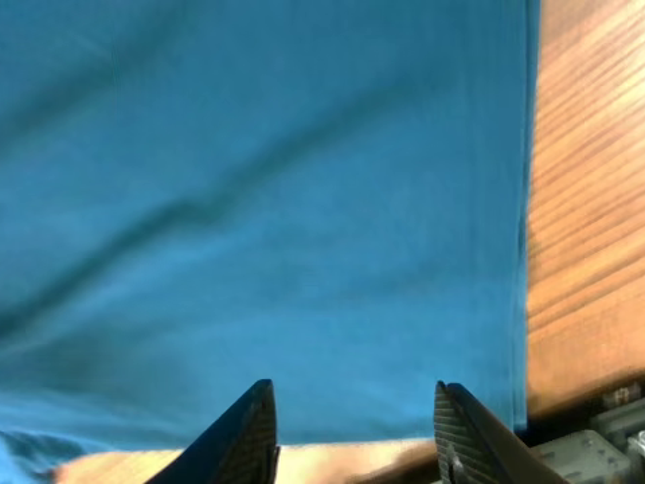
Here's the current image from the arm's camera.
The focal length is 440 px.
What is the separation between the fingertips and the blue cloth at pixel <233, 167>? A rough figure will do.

About 0.17 m.

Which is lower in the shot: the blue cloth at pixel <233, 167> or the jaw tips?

The jaw tips.

